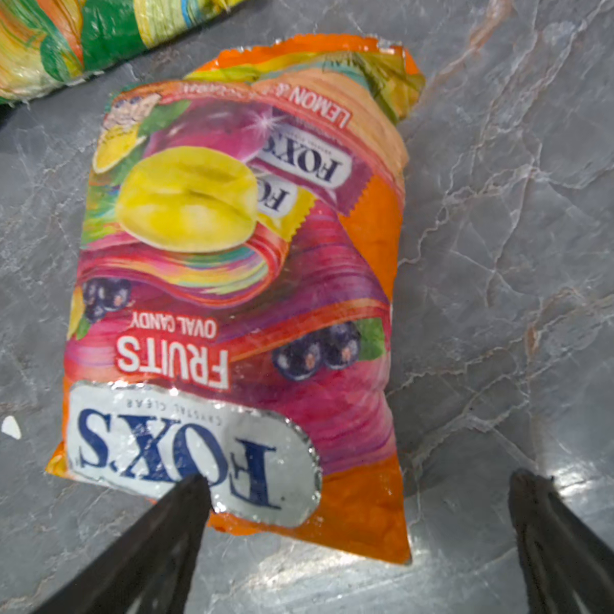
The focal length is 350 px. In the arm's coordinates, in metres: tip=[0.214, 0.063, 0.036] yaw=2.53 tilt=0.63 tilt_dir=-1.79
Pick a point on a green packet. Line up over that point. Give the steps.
Green packet: pixel (27, 47)
Where the gripper would land: (352, 493)
Offset right in the picture ≈ -0.138 m
Offset up in the picture ≈ 0.151 m
Picture right, in the arm's axes = (cos(yaw), sin(yaw)) = (cos(2.53), sin(2.53)) = (-0.819, 0.574)
Picture up, in the arm's axes = (-sin(yaw), cos(yaw)) = (-0.574, -0.819)
Move = offset right × picture right + offset up × picture up = -0.138 × (-0.819, 0.574) + 0.151 × (-0.574, -0.819) = (0.026, -0.203) m
New position = tip + move = (0.214, 0.063) + (0.026, -0.203) = (0.240, -0.140) m
Distance to move = √(0.026² + (-0.203)²) = 0.205 m
Lined up before moving (within 0.02 m)? 0.205 ≥ 0.02, so no
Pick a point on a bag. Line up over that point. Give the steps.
Bag: pixel (228, 359)
Where the gripper would land: (352, 493)
Offset right in the picture ≈ -0.030 m
Offset up in the picture ≈ 0.034 m
Picture right, in the arm's axes = (cos(yaw), sin(yaw)) = (cos(2.53), sin(2.53)) = (-0.819, 0.574)
Picture up, in the arm's axes = (-sin(yaw), cos(yaw)) = (-0.574, -0.819)
Move = offset right × picture right + offset up × picture up = -0.030 × (-0.819, 0.574) + 0.034 × (-0.574, -0.819) = (0.005, -0.045) m
New position = tip + move = (0.214, 0.063) + (0.005, -0.045) = (0.219, 0.018) m
Distance to move = √(0.005² + (-0.045)²) = 0.045 m
Lined up before moving (within 0.02 m)? 0.045 ≥ 0.02, so no
